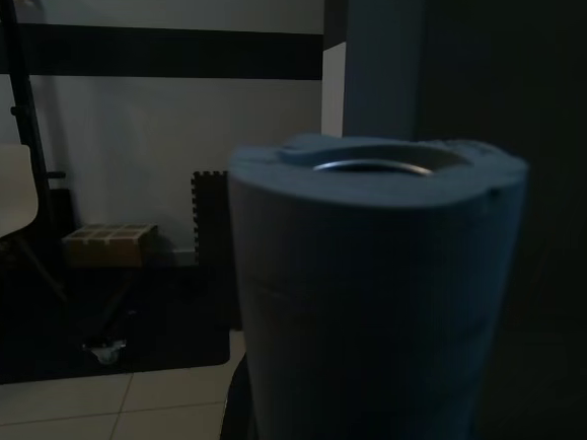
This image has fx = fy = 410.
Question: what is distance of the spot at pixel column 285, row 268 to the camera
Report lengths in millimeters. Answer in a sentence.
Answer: The camera is separated from the spot at pixel column 285, row 268 by 73 millimeters.

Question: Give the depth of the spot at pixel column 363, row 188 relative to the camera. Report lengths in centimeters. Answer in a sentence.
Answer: Along the camera's viewing axis, the spot at pixel column 363, row 188 is 6.8 centimeters out.

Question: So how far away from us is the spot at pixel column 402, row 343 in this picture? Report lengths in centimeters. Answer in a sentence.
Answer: In this image, the depth of the spot at pixel column 402, row 343 is roughly 7.0 centimeters.

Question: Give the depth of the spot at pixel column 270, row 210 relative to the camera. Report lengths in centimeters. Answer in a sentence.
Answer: Relative to the camera, the spot at pixel column 270, row 210 sits at a depth of 6.9 centimeters.

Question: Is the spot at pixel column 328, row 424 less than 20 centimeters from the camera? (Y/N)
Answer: Y

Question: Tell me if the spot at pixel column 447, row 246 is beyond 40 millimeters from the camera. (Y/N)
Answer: Y

